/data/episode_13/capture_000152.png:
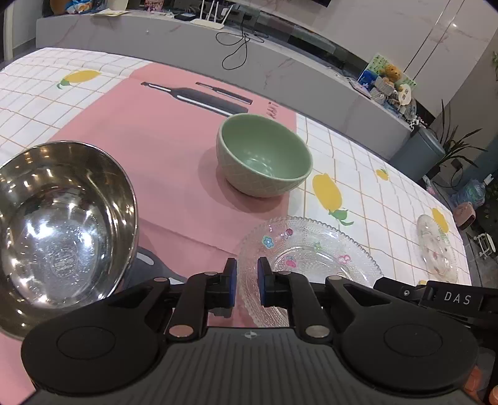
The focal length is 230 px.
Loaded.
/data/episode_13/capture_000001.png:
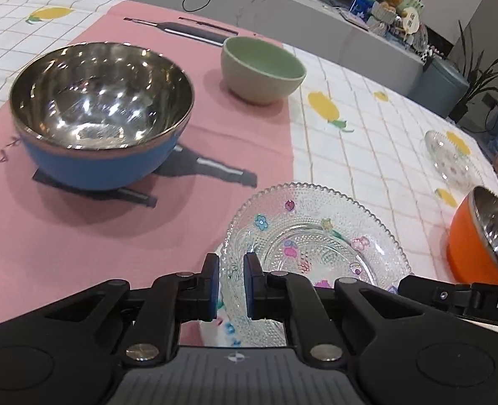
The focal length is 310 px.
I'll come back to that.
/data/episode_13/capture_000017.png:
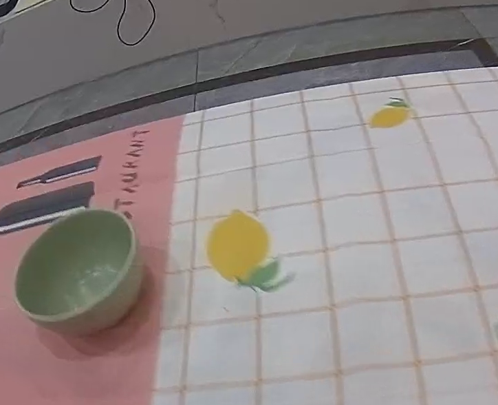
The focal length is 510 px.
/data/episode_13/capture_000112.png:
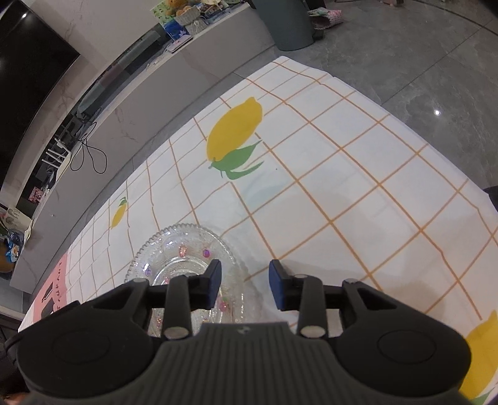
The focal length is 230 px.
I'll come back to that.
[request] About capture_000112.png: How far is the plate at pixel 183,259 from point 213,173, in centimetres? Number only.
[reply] 9.2
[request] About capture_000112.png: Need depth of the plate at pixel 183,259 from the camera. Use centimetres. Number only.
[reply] 18.4
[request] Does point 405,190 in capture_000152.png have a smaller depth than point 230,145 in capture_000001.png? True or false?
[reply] False.
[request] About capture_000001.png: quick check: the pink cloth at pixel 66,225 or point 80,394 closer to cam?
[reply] point 80,394
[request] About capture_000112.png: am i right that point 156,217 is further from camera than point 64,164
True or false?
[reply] False.
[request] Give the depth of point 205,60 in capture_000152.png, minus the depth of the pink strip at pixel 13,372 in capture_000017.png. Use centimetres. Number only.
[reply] 78.8
